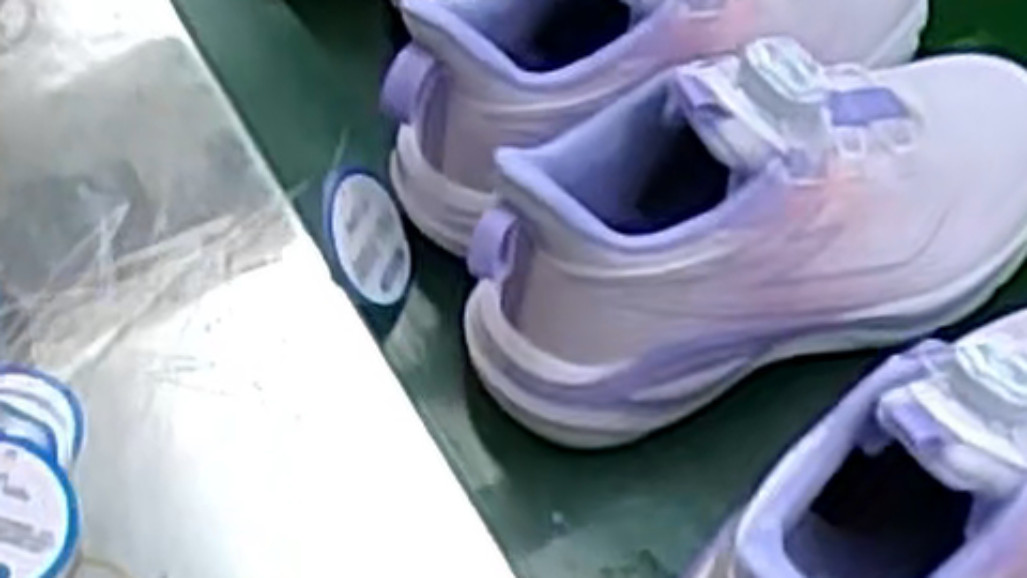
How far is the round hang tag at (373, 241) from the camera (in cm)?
56.9
